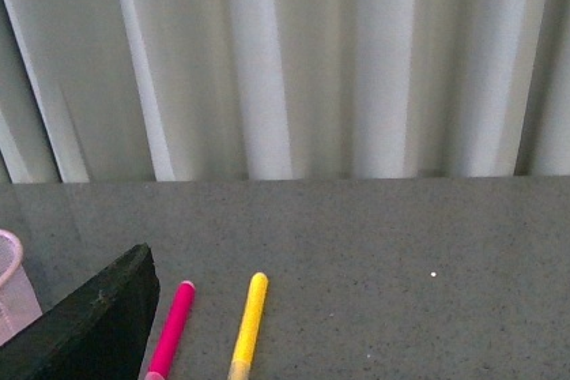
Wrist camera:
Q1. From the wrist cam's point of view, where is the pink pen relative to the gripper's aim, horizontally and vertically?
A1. left by 5.4 inches, down by 11.3 inches

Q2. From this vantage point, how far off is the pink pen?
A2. 16.3 inches

